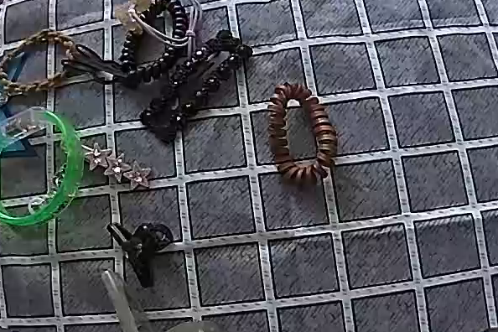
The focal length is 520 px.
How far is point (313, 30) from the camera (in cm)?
32.4
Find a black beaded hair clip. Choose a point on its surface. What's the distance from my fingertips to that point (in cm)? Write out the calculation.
Where the fingertips would meet: at (253, 330), depth: about 12.9 cm
Black beaded hair clip: at (199, 75), depth: about 32.1 cm
Ahead = object depth - fingertip depth = 32.1 - 12.9 = 19.2 cm
Right of the fingertips: about -3.2 cm
Down from the fingertips: about -10.8 cm
Straight-line distance = sqrt(ahead^2 + right^2 + down^2) = sqrt(19.2^2 + (-3.2)^2 + (-10.8)^2) = 22.3 cm
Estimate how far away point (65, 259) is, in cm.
30.4
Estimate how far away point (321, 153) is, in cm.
29.0
